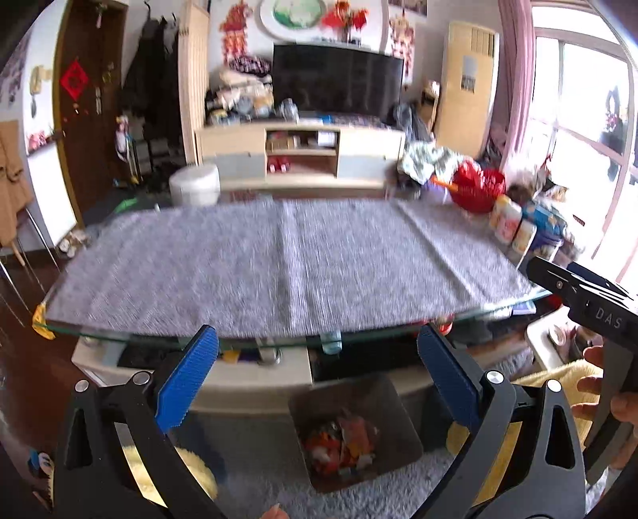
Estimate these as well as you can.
### Along the viewing direction, how far away is the grey cloth located at (287, 256) (metres)? Digits only.
0.430

### Between the trash bin located at (393, 411) and the grey cloth located at (287, 256), how far is it (metres)? Digits only.
0.349

### Estimate how far from the lens the trash bin located at (393, 411) is. (Unit: metres) Digits only.
0.374

